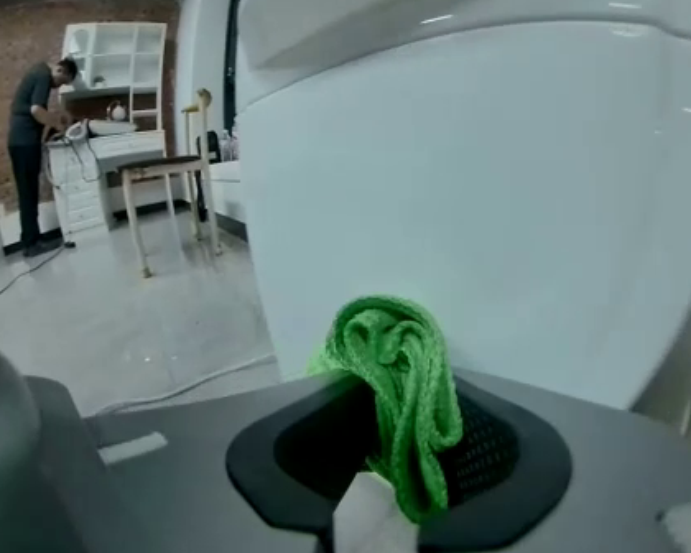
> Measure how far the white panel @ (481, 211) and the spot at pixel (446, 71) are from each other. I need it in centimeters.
5.4 centimeters
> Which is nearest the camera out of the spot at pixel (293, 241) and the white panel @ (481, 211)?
The white panel @ (481, 211)
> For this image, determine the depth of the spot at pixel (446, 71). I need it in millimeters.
65 millimeters
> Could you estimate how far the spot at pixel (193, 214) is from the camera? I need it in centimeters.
127.5 centimeters
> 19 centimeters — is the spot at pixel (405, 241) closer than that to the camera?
Yes
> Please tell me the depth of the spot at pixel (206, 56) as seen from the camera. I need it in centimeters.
141.1 centimeters
